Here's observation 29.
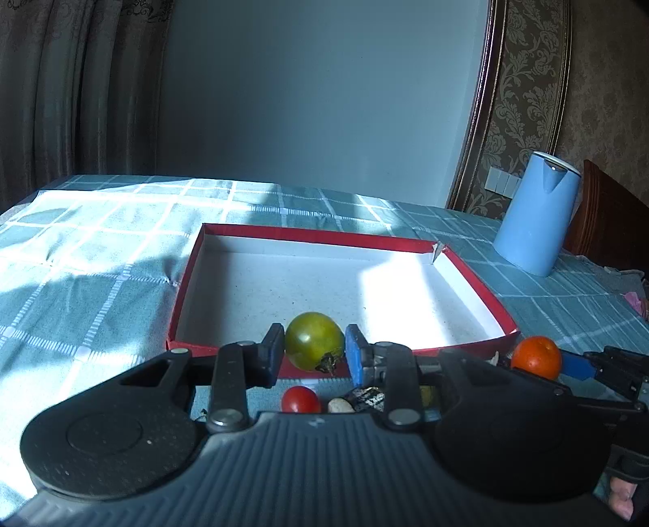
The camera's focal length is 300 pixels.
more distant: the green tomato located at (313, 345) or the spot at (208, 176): the spot at (208, 176)
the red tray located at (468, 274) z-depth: 34.2 cm
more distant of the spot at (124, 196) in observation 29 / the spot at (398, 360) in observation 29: the spot at (124, 196) in observation 29
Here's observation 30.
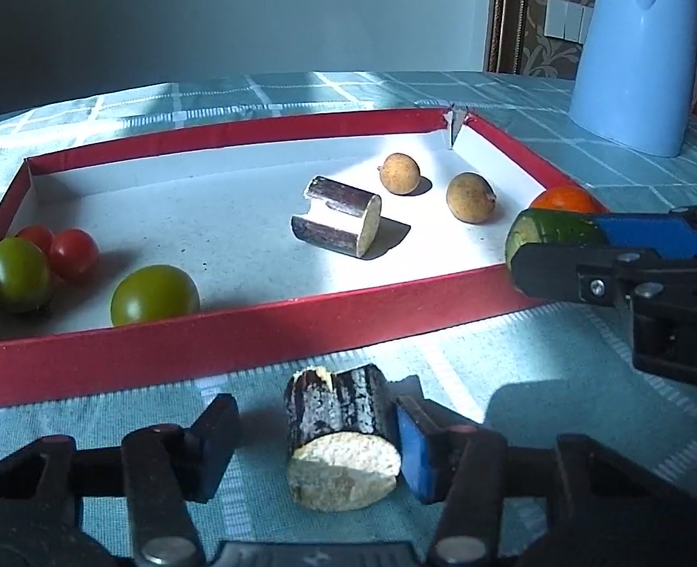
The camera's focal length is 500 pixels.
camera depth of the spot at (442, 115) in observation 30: 37.0 cm
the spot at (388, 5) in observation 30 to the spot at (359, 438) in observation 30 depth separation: 89.4 cm
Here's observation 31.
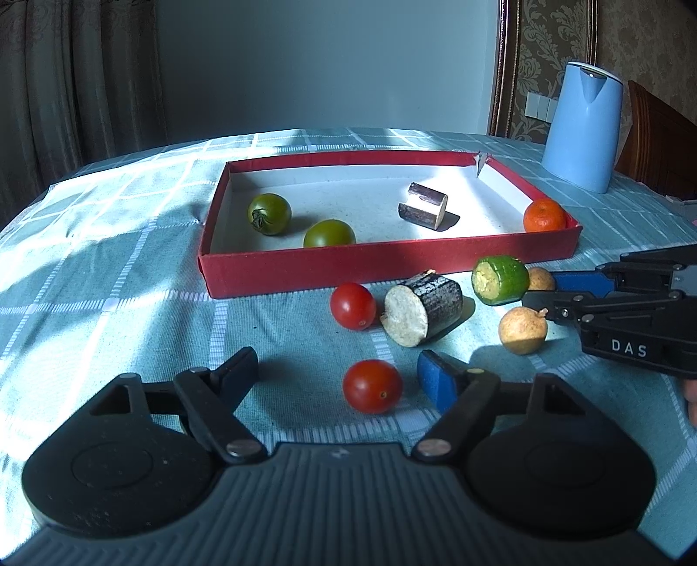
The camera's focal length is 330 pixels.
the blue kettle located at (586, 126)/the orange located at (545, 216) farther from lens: the blue kettle
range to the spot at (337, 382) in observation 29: 21.2 cm
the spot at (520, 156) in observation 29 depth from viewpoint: 96.7 cm
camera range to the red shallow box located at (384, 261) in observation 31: 20.5 cm
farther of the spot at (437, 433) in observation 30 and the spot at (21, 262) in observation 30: the spot at (21, 262) in observation 30
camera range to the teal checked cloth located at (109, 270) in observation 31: 22.1 cm
